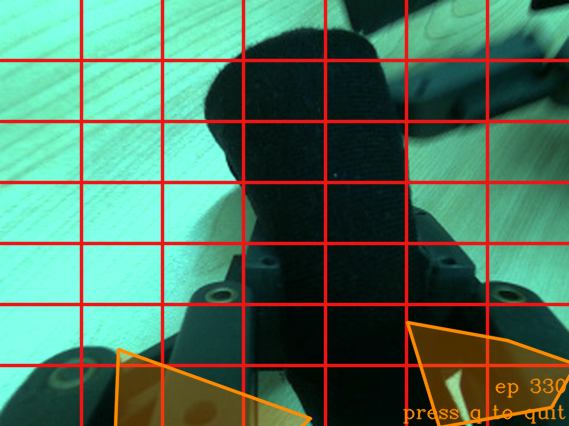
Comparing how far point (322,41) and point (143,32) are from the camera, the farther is point (143,32).
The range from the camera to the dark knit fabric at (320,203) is 70 mm.
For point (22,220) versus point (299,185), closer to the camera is point (299,185).
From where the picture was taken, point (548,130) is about 185 mm away.
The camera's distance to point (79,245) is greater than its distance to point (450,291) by 38 mm.
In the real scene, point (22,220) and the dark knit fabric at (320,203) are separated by 89 mm, point to point.
